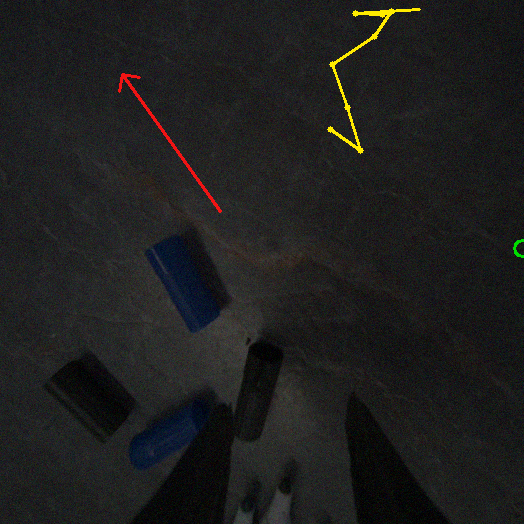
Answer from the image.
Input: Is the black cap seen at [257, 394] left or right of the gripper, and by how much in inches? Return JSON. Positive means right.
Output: {"right_in": -0.4}
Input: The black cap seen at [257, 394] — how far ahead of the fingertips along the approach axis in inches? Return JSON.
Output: {"result_in": 0.6}
